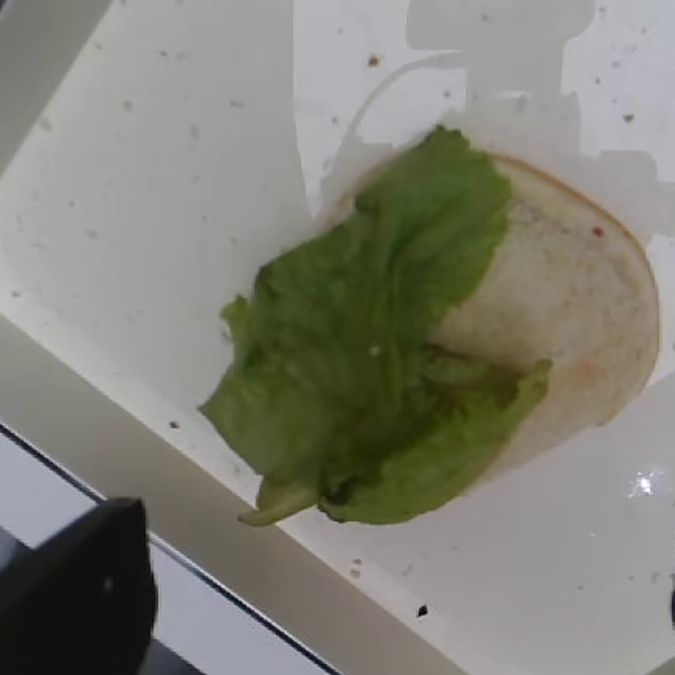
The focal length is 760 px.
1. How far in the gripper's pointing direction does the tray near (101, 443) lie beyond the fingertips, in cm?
8.8 centimeters
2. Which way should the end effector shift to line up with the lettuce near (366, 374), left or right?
left
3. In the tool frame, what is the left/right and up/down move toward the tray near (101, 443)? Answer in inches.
3.4 inches to the left, 1.1 inches down
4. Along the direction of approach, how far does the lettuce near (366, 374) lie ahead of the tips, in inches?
2.2 inches
